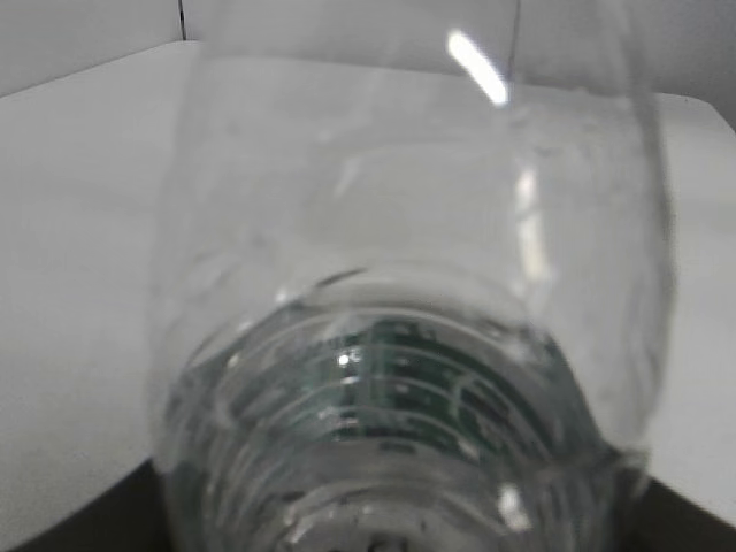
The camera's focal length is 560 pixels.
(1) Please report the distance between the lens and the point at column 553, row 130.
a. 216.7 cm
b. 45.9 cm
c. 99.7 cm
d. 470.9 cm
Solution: b
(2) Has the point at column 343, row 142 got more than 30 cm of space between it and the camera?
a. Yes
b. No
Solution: a
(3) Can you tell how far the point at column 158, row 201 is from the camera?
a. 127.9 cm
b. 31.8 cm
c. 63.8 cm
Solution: b
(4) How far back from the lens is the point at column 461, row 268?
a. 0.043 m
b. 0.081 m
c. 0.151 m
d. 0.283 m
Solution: d
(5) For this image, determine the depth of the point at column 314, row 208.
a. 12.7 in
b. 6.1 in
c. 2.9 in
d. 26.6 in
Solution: a
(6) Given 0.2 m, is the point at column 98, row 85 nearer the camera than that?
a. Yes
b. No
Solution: b
